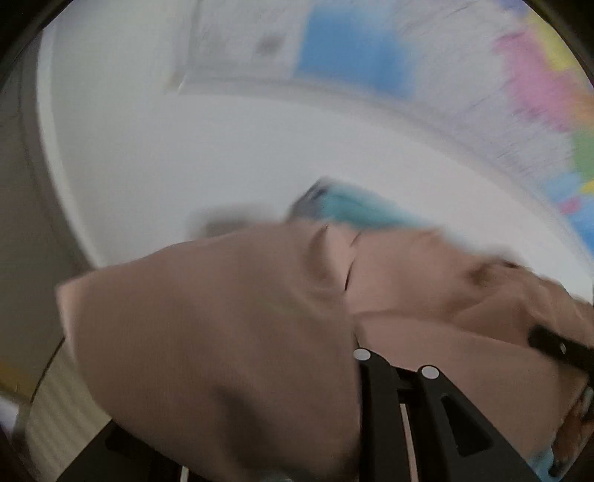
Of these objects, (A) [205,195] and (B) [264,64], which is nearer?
(B) [264,64]

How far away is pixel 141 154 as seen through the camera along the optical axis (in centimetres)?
30.5

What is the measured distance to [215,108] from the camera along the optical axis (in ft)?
0.729

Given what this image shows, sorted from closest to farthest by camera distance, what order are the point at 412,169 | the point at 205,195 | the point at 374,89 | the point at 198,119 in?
the point at 374,89 → the point at 412,169 → the point at 198,119 → the point at 205,195

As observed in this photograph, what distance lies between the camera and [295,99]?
0.634 ft

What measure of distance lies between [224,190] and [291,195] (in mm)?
99

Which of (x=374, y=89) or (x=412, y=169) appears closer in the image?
(x=374, y=89)

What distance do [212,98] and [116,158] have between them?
0.966 ft

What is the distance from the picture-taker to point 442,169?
0.184 m

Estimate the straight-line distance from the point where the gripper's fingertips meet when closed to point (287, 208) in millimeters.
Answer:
179

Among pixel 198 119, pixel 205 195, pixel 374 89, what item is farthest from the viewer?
pixel 205 195

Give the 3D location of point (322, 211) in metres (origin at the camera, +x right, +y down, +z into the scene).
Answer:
(0.027, -0.045, 0.236)

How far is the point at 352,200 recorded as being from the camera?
0.226m

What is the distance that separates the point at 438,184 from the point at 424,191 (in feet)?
0.058

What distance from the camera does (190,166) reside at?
0.291 meters

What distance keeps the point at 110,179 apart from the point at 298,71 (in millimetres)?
484

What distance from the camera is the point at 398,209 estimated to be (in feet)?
0.739

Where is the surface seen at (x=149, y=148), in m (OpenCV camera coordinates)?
(-0.243, -0.175, 0.291)

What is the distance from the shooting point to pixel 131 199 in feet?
1.301

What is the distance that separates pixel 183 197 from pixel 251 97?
205 mm

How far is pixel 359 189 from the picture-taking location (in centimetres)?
23.1

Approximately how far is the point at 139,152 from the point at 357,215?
37.2cm

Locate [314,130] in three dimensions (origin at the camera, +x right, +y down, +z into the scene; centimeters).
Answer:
(1.8, -12.6, 20.9)

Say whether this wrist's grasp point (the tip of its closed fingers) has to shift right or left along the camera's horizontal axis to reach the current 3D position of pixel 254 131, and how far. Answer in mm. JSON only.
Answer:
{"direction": "left", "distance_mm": 47}

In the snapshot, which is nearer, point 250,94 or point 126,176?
point 250,94

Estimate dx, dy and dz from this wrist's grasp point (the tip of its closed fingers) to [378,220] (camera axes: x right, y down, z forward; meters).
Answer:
(0.086, -0.071, 0.099)
